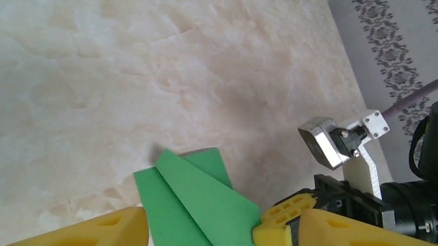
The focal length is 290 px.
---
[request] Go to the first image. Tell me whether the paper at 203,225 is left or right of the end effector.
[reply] left
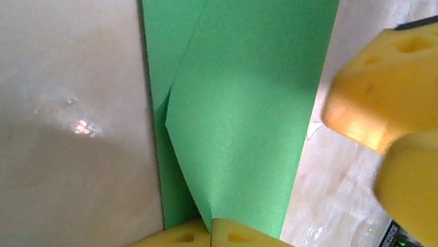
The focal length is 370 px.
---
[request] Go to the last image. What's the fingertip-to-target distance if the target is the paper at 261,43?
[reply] 5.0 centimeters
